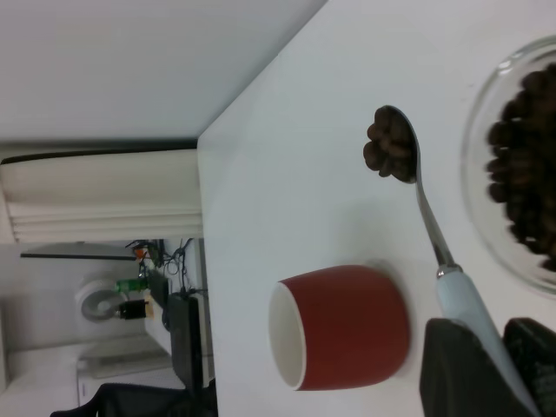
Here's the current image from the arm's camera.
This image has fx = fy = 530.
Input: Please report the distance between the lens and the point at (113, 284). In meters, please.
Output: 2.81m
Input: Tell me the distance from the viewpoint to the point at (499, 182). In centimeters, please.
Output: 21cm
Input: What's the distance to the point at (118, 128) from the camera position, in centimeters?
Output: 90cm
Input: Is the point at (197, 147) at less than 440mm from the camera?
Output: No
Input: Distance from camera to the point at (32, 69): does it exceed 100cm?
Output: No
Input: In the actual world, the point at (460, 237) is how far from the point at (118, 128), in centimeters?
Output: 70cm
